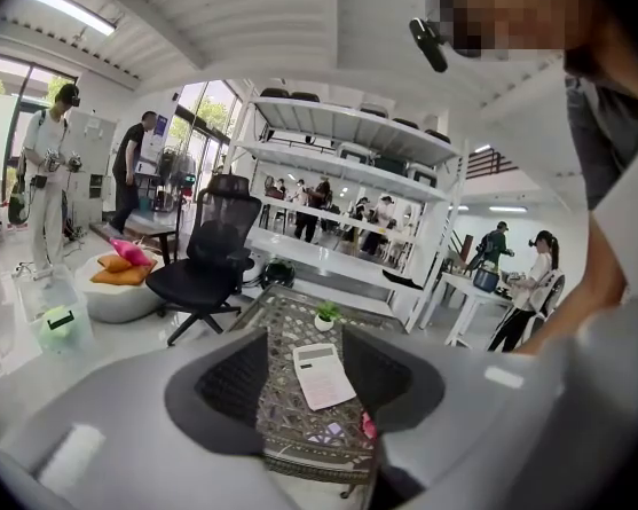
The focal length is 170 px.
Where along the depth axis is the black office chair seen at (206, 268), counting from the camera?
Answer: 1.11 m
Give me the range from the camera to the spot at pixel (331, 264).
Answer: 1.50 m
Measure how far the white calculator seen at (323, 376) and the spot at pixel (187, 142) are from each other.
Answer: 6.04 m
depth from camera for the white calculator seen at (323, 376)
Answer: 0.36 m
